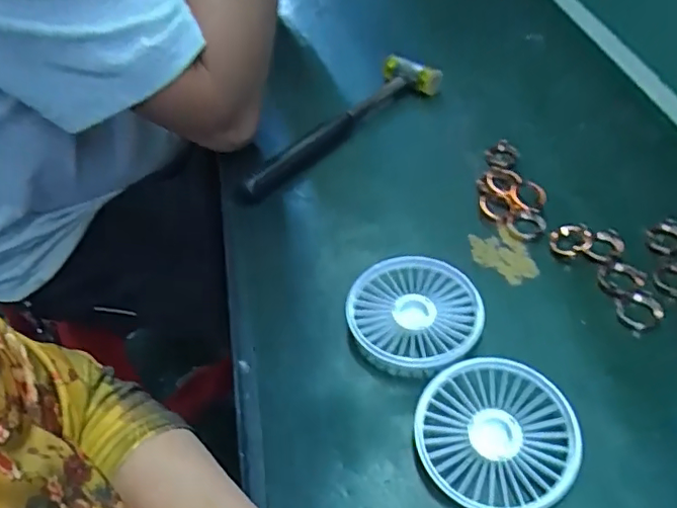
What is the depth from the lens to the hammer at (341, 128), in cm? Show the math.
Opposite edges: (236, 193), (438, 69)
Actual size parallel to the image plane ≈ 23.0 cm
Size in the image = √((438 - 236)² + (193 - 69)²) = 237 px
Focal length ≈ 570 px
Distance = focal length · actual size / size in the image = 570 · 23.0 / 237 = 55.3 cm
